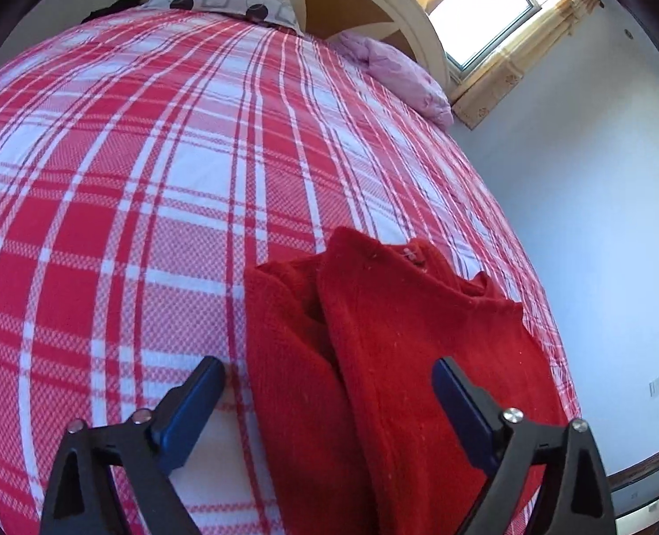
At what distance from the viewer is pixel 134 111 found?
0.493ft

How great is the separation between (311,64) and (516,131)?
1897 mm

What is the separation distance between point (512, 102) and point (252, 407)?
2212mm

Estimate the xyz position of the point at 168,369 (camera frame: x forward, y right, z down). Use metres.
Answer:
(0.094, -0.068, 0.042)

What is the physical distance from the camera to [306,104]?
331mm

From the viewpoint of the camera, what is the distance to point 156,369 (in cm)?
9.1

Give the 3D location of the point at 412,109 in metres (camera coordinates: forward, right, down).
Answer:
(0.939, 0.338, -0.656)

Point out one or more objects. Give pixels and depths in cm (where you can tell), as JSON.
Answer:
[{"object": "lilac pillow", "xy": [401, 75], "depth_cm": 84.6}, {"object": "window", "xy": [485, 23]}, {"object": "sweater", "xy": [423, 345], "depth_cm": 17.1}]

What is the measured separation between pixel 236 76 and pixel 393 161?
0.853 feet

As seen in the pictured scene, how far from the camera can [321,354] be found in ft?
0.382

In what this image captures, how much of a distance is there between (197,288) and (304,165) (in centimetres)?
14.5

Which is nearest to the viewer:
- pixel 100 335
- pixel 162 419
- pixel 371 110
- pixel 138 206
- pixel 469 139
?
pixel 162 419

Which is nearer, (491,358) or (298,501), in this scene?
(298,501)

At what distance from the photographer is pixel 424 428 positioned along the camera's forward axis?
0.123m

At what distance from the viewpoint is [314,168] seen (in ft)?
0.742

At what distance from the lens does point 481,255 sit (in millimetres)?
381

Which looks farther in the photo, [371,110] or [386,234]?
[371,110]

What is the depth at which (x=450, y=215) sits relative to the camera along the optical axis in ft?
1.295
